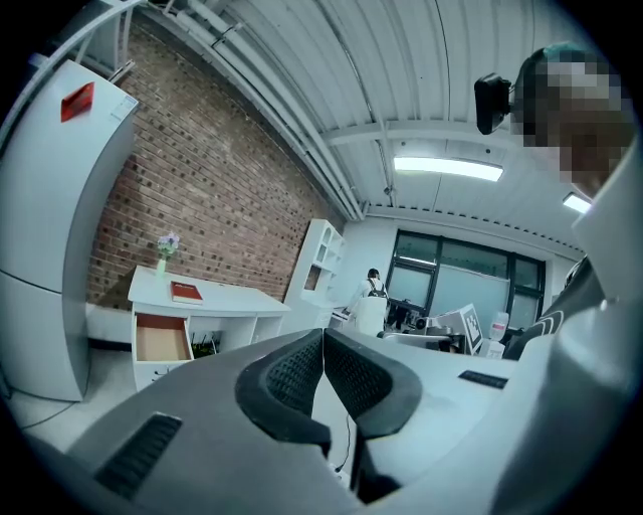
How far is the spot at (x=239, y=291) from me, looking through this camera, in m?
Approx. 1.42 m.

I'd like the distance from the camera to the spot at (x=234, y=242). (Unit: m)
Approx. 1.48 m.

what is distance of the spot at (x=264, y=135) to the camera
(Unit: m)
Approx. 1.44 m.

